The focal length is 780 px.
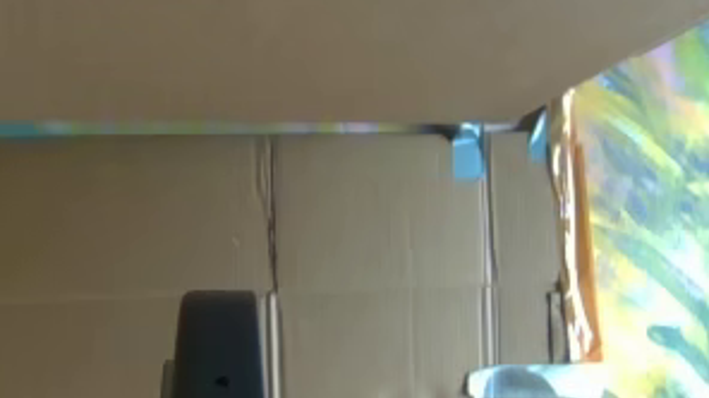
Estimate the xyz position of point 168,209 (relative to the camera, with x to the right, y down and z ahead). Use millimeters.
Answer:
(-245, 14, 1003)

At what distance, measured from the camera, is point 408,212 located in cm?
108.4

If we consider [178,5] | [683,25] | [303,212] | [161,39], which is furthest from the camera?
[303,212]

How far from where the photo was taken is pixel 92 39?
0.641m

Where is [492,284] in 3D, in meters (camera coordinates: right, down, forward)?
(0.183, 0.119, 1.106)

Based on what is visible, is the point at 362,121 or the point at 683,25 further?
the point at 362,121

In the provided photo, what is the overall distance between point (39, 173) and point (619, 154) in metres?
0.798

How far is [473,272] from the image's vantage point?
1100 mm

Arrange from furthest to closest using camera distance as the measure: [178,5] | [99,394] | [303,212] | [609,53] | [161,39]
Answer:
1. [303,212]
2. [99,394]
3. [609,53]
4. [161,39]
5. [178,5]

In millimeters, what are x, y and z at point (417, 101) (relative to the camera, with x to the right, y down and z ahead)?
(71, -114, 969)

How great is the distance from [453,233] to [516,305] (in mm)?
133

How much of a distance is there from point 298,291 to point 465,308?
233 mm

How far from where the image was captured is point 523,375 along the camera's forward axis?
3.629ft

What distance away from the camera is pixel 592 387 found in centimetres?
113.0

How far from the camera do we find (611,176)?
116.5 cm

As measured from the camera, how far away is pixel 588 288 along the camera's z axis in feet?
3.746

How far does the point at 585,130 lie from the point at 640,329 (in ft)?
0.950

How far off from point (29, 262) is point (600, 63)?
706 mm

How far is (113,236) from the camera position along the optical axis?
98.2cm

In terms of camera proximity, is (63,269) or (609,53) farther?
(63,269)

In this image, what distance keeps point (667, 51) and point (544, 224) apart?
1.010 ft

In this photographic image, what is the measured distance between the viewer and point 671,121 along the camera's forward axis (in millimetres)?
1195

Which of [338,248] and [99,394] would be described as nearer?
[99,394]
